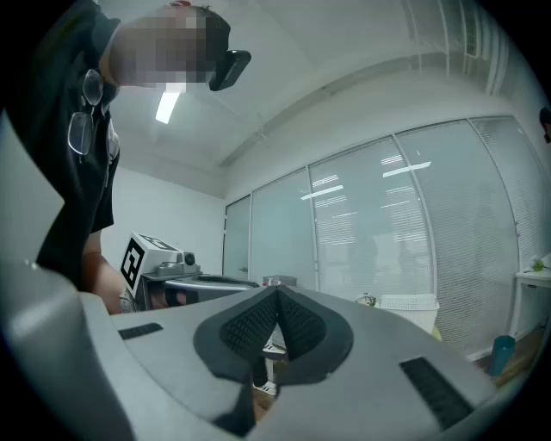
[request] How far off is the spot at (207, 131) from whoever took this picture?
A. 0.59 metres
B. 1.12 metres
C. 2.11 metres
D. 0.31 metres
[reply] C. 2.11 metres
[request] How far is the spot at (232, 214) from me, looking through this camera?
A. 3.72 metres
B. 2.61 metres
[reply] B. 2.61 metres
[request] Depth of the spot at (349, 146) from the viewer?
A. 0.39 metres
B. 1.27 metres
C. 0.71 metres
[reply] B. 1.27 metres
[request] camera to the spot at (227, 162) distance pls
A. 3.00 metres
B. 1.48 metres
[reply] A. 3.00 metres
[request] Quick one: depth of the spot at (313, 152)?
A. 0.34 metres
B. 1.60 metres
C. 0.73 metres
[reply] B. 1.60 metres
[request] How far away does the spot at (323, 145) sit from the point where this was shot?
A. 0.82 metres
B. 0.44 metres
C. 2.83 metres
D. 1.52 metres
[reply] D. 1.52 metres
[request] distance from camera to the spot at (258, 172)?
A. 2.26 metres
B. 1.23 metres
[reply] A. 2.26 metres
